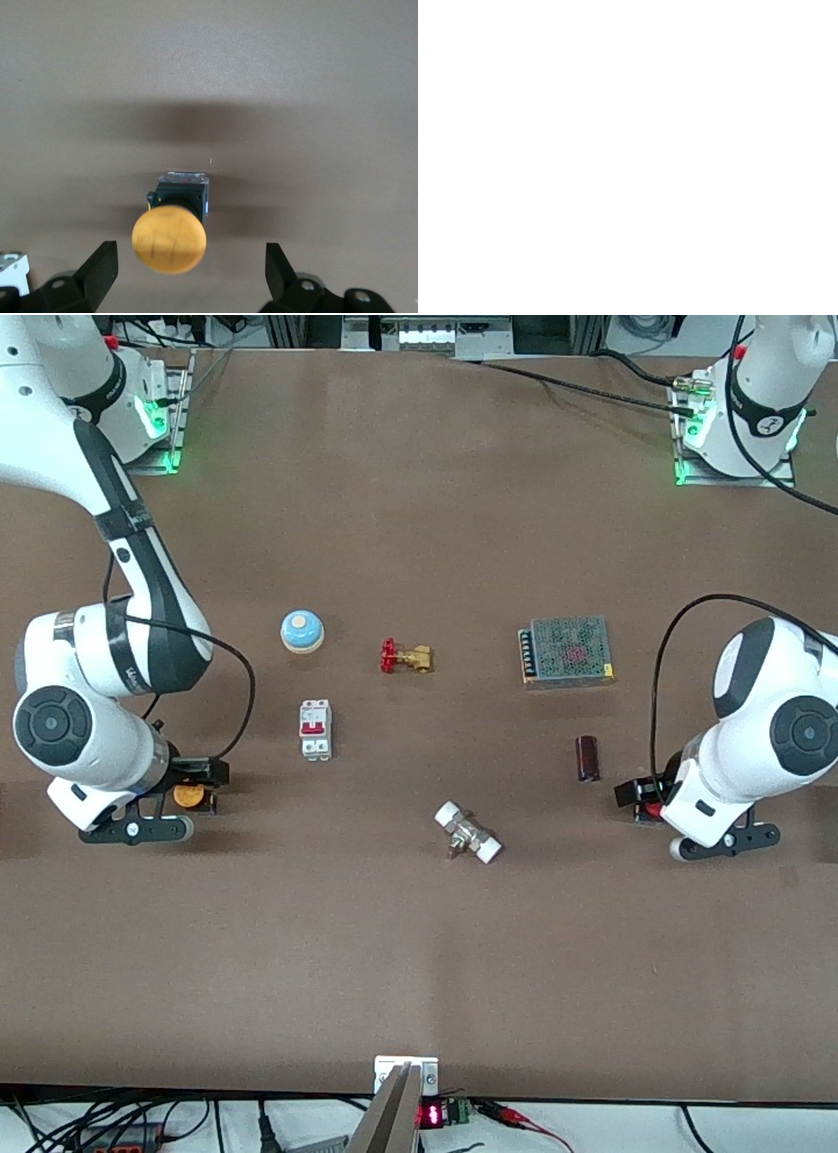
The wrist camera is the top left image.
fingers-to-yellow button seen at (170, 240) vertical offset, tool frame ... up by 2.4 cm
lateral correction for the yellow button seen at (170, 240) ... left by 0.9 cm
